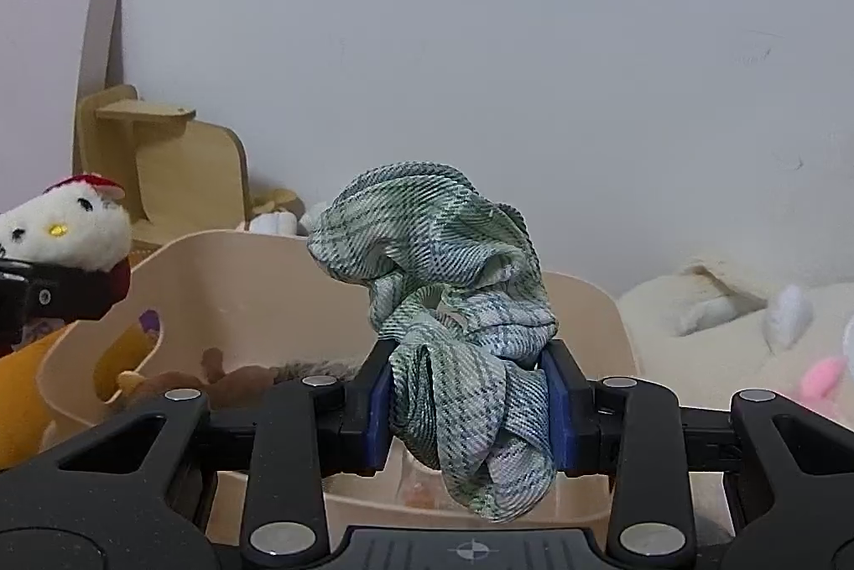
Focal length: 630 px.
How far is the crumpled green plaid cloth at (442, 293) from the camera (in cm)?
13.4
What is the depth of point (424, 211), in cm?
13.6
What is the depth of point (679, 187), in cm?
50.9
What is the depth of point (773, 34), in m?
0.443
